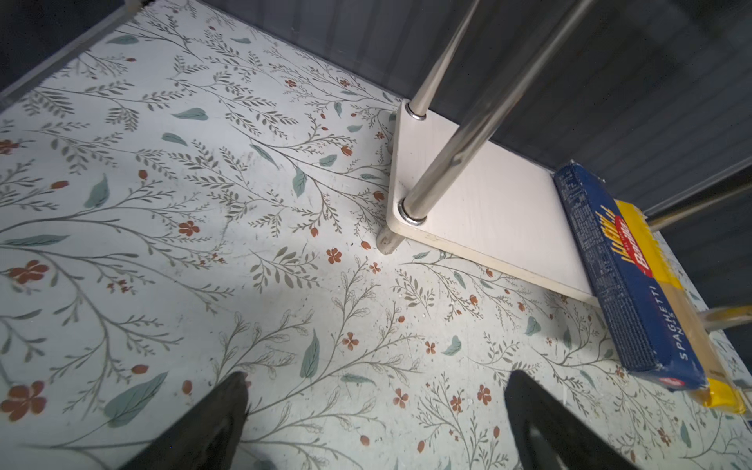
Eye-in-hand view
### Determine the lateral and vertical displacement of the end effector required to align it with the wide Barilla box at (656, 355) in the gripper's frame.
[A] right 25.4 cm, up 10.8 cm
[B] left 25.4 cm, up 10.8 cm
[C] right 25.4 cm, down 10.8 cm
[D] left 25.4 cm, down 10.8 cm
C

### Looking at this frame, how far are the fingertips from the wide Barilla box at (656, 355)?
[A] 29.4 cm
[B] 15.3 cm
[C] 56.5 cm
A

